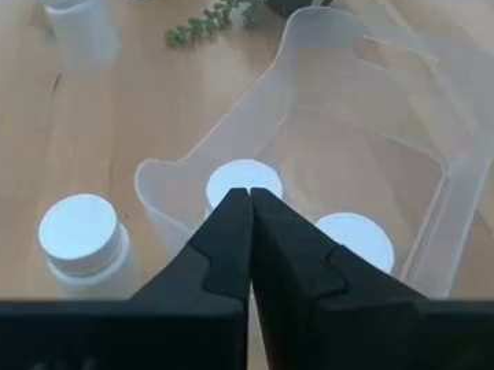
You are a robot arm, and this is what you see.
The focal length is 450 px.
Input: Splitting the image down the middle, would the right piece hold more or less of the cap @ (x=80, y=232) than the left piece?
Output: less
Input: If the photo were rotated a quarter turn counterclockwise, would the cap @ (x=80, y=232) end up nearer the top or bottom?
Output: bottom
